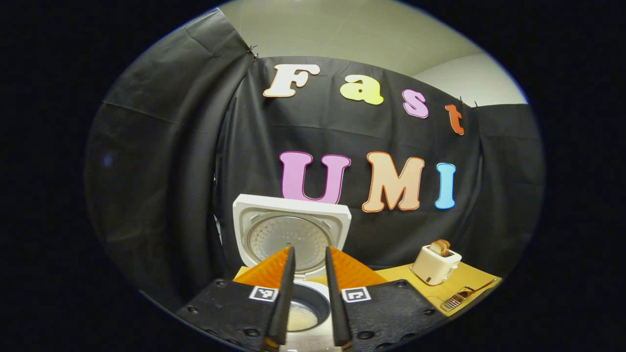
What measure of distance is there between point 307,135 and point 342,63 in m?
0.564

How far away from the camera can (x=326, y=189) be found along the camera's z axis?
657 millimetres

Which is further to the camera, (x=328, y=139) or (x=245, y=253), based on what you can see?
(x=328, y=139)

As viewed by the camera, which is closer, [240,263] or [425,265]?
[425,265]

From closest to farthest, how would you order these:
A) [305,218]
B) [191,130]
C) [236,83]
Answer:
[305,218] < [191,130] < [236,83]

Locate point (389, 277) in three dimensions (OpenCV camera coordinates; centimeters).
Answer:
(34.9, 51.5, 51.1)

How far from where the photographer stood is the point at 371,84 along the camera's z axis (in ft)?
2.065

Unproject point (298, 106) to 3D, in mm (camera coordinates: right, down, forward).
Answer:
(-68, -376, 650)

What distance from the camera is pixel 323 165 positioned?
65.5 centimetres

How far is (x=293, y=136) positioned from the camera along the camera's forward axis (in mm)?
650

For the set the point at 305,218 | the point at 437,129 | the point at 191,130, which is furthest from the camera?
the point at 437,129

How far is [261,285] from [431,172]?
87.3 cm

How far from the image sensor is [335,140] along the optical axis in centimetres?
64.2

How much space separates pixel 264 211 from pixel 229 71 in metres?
0.745

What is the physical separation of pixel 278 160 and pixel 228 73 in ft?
1.844

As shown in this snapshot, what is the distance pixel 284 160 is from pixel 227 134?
0.288 meters

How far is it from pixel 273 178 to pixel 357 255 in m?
0.598

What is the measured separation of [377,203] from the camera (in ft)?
2.146

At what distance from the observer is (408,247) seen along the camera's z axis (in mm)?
649

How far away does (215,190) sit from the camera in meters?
0.569

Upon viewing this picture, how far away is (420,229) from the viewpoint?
647 mm

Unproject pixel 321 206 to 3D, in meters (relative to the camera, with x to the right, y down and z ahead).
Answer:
(0.016, 0.058, 0.285)
